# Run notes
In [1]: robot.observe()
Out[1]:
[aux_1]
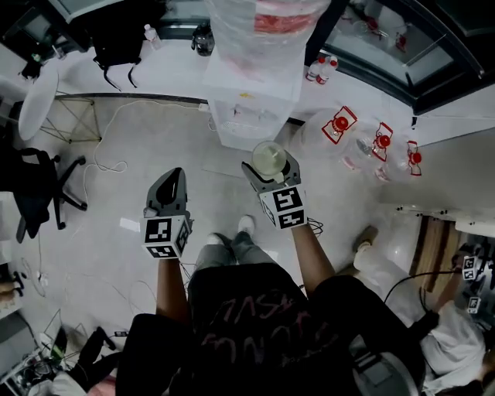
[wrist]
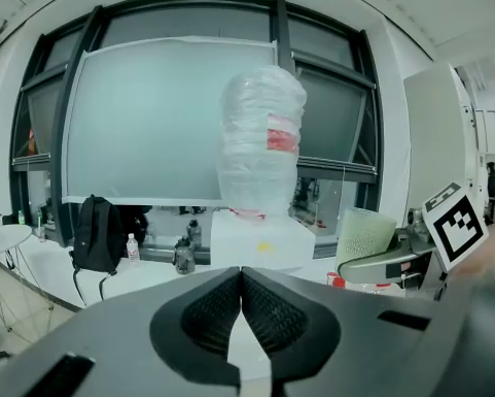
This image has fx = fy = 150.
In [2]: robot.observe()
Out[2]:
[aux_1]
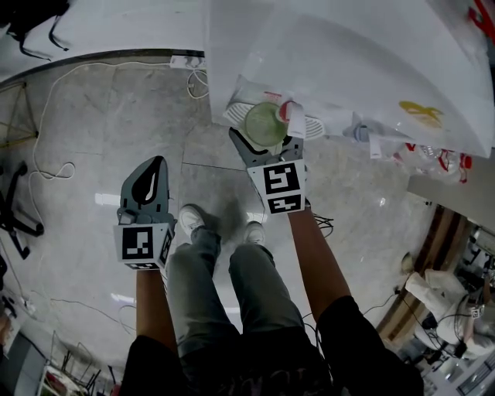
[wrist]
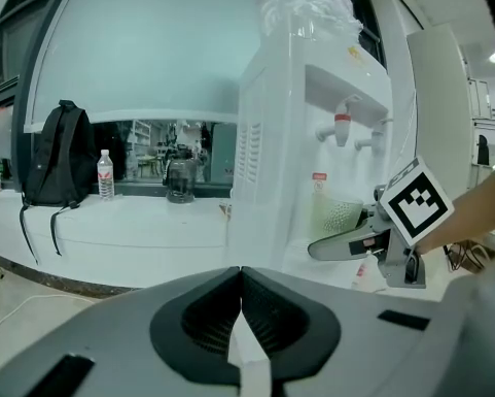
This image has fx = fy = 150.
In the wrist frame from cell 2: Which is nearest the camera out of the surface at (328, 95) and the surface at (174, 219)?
The surface at (328, 95)
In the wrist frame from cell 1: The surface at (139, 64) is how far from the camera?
748 mm
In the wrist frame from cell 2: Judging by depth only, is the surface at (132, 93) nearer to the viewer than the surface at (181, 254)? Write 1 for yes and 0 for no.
0
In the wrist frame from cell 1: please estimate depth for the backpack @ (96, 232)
707 mm
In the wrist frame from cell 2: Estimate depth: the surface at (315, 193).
261 mm
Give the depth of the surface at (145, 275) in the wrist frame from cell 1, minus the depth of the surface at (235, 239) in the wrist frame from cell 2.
364 mm
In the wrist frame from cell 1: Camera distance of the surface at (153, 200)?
944 mm
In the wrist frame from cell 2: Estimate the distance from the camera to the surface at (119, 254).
415 mm
